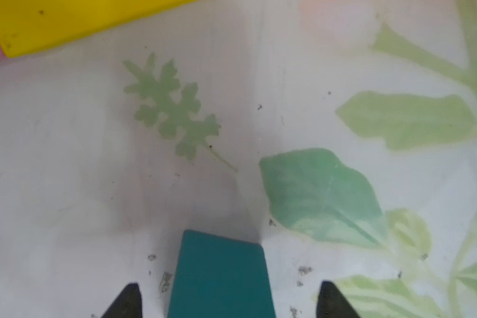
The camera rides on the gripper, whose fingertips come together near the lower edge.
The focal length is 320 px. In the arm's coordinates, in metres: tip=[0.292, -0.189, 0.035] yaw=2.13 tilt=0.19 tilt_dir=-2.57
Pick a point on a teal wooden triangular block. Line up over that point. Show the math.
Teal wooden triangular block: pixel (221, 306)
Where the gripper would land: (233, 303)
Error right in the image ≈ -0.003 m
Error up in the image ≈ 0.004 m
Image right, in the arm's axes = (cos(yaw), sin(yaw)) = (cos(2.13), sin(2.13)) = (-0.531, 0.848)
Image up, in the arm's axes = (-sin(yaw), cos(yaw)) = (-0.848, -0.531)
Move = error right × image right + error up × image up = -0.003 × (-0.531, 0.848) + 0.004 × (-0.848, -0.531) = (-0.002, -0.005) m
New position = tip + move = (0.292, -0.189) + (-0.002, -0.005) = (0.290, -0.194) m
Length of the move = √((-0.002)² + (-0.005)²) = 0.005 m
Lined up to begin with (within 0.02 m)? 0.005 < 0.02, so yes
